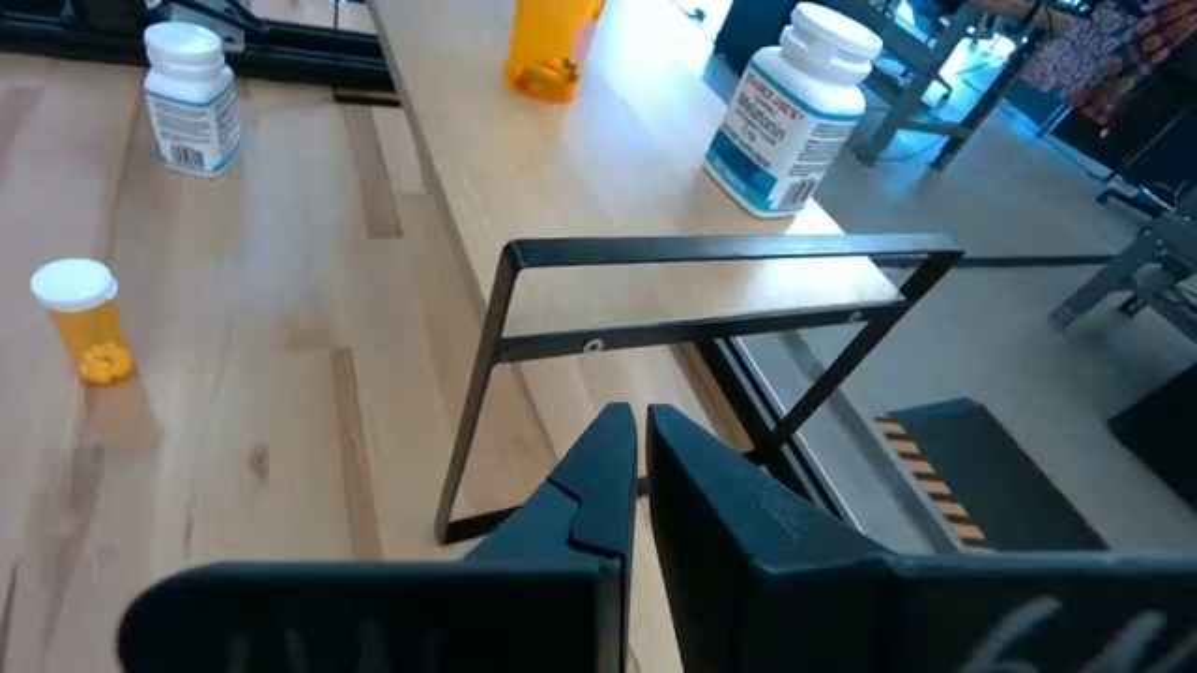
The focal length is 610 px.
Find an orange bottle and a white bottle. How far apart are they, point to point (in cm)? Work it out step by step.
Orange bottle: at (547, 47), depth ≈ 28.5 cm
White bottle: at (795, 109), depth ≈ 25.2 cm
Offset in the image plane ≈ 11.3 cm
Depth offset = 28.5 - 25.2 = 3.3 cm
Distance = sqrt(offset in the image plane^2 + depth offset^2) = sqrt(11.3^2 + 3.3^2) = 11.8 cm
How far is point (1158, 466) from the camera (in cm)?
191.0
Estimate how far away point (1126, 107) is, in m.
3.467
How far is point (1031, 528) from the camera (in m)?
1.598
